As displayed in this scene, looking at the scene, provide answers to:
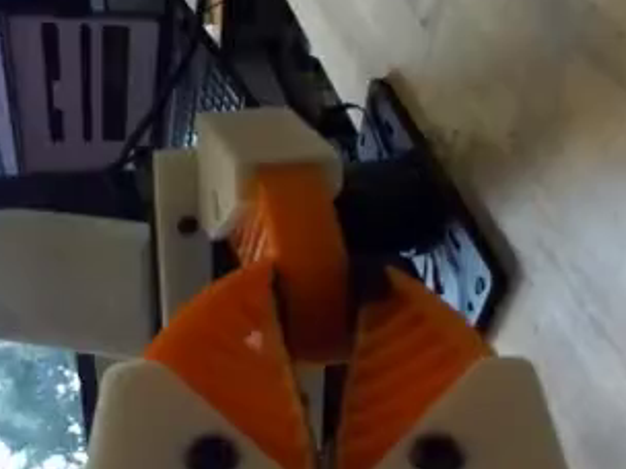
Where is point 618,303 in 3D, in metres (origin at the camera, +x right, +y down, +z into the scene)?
(0.136, 0.031, 0.335)

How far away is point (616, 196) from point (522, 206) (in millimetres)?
72

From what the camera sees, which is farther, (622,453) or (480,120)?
(480,120)

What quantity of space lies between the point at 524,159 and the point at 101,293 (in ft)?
0.734

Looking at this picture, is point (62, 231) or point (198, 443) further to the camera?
point (62, 231)

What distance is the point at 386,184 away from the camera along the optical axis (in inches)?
19.01

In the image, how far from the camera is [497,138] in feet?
1.358

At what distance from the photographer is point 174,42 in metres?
1.174

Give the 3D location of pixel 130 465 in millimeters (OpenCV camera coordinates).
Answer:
(-34, 43, 139)

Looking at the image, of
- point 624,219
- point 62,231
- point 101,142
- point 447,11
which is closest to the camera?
point 62,231

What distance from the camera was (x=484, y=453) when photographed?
5.67 inches

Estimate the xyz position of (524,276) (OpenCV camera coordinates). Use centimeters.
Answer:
(11.3, 2.3, 40.3)

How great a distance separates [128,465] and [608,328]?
266mm

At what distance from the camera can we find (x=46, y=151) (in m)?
1.288

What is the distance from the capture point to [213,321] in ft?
0.578

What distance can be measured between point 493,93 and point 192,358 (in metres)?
0.295

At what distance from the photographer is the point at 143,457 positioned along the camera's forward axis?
0.464ft

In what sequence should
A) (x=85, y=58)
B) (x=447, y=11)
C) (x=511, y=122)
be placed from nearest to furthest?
1. (x=511, y=122)
2. (x=447, y=11)
3. (x=85, y=58)

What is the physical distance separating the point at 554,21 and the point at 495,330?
6.85 inches

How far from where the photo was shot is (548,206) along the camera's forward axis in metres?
0.377

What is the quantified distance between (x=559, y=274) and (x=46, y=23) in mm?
969

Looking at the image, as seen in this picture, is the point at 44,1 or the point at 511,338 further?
the point at 44,1

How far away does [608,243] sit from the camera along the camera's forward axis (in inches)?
13.34
